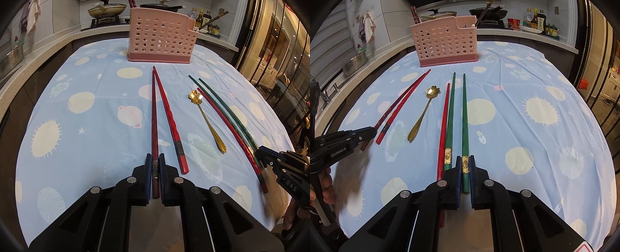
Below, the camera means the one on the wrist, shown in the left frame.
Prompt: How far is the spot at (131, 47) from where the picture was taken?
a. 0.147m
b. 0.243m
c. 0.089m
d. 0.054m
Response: b. 0.243m

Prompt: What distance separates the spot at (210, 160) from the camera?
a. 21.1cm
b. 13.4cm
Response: b. 13.4cm

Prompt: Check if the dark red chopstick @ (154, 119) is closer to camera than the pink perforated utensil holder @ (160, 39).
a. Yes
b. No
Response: a. Yes

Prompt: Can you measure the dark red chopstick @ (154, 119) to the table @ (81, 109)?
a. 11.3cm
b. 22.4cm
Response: a. 11.3cm

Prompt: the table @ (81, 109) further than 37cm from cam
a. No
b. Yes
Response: a. No

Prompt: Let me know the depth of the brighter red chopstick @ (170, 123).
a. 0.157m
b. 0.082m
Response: a. 0.157m

